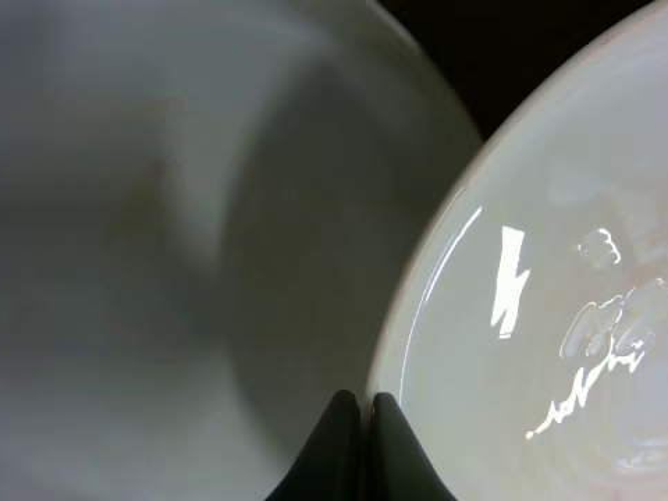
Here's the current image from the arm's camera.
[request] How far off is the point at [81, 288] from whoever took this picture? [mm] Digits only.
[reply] 128
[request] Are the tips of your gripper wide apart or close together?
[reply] They are close together, with the rim of a dish at their tips.
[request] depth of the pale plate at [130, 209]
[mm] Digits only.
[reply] 122
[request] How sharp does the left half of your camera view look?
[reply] Blurry and out of focus.
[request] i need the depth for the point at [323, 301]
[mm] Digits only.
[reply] 127
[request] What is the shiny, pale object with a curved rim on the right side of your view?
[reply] It looks like a glossy white plate or shallow dish.
